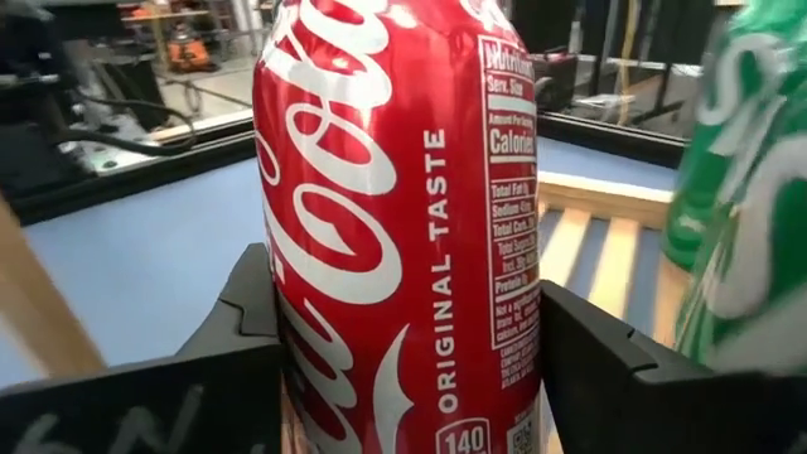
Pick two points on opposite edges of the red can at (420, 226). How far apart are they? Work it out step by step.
Physical size ≈ 5.4 cm
Opposite edges: (267, 229), (536, 224)
Size in pixels = √((536 - 267)² + (229 - 224)²) = 269 px
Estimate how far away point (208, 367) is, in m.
0.048
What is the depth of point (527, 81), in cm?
8.2
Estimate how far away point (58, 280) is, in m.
0.213
